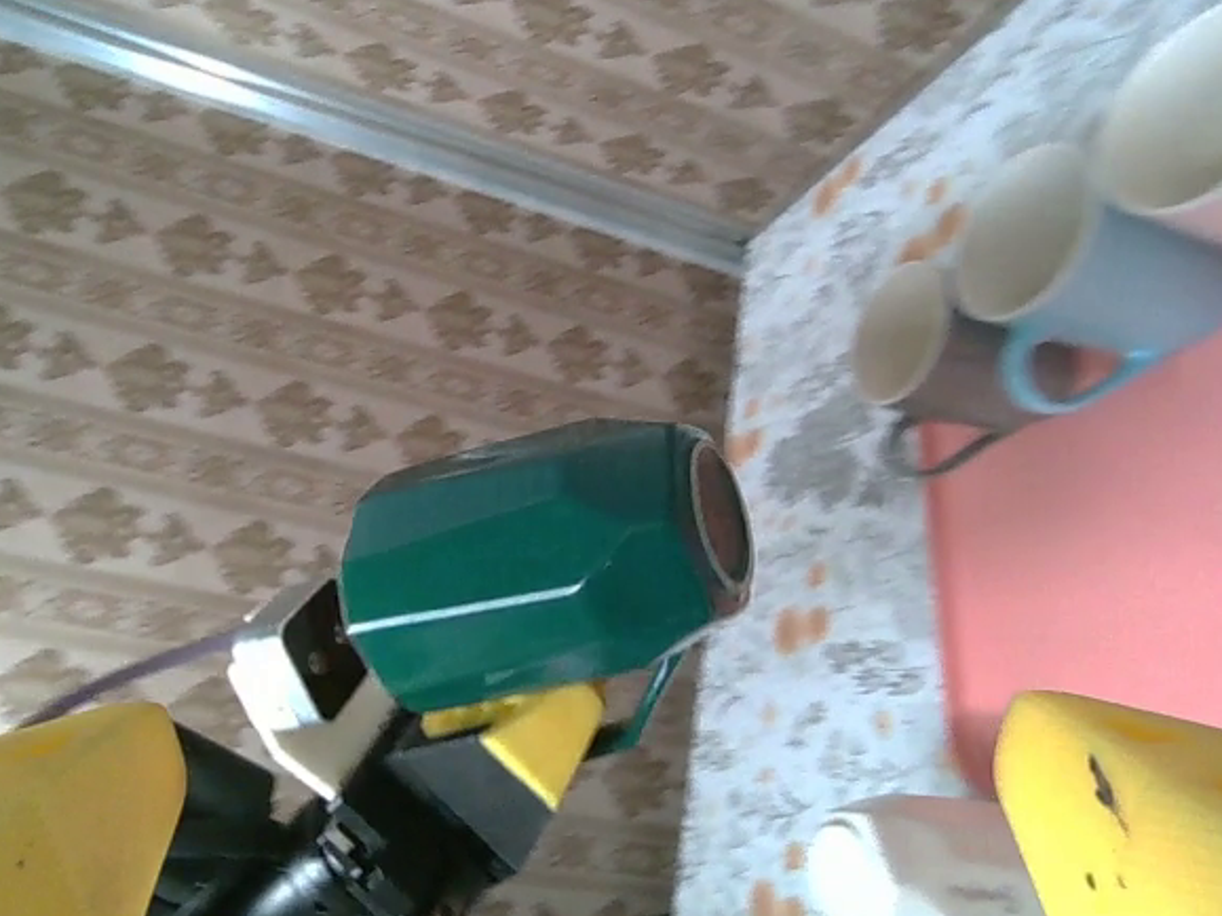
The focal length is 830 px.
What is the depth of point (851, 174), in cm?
74.2
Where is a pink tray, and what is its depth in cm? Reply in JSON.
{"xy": [1090, 541], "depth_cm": 41.4}
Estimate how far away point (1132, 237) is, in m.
0.340
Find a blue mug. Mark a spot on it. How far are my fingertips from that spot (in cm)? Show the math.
Where the fingertips would meet: pixel (588, 737), depth ≈ 9.3 cm
Blue mug: pixel (1090, 302), depth ≈ 35.0 cm
Forward = object depth - fingertip depth = 35.0 - 9.3 = 25.7 cm
Right of the fingertips ≈ 21.8 cm
Down from the fingertips ≈ -8.7 cm
Straight-line distance = sqrt(forward^2 + right^2 + down^2) = sqrt(25.7^2 + 21.8^2 + (-8.7)^2) = 34.8 cm
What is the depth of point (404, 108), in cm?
86.6
